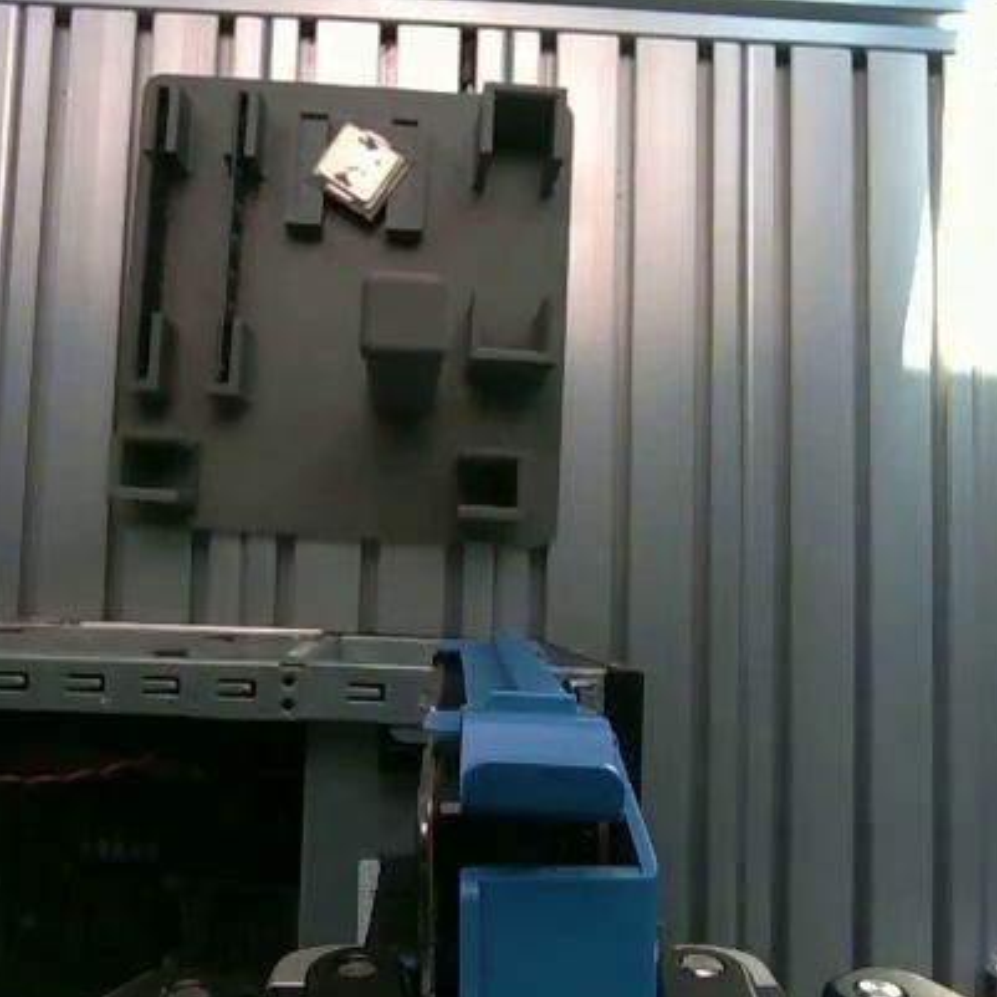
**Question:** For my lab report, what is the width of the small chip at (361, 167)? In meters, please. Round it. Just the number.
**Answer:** 0.04

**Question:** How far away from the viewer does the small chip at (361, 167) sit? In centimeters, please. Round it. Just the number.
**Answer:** 46

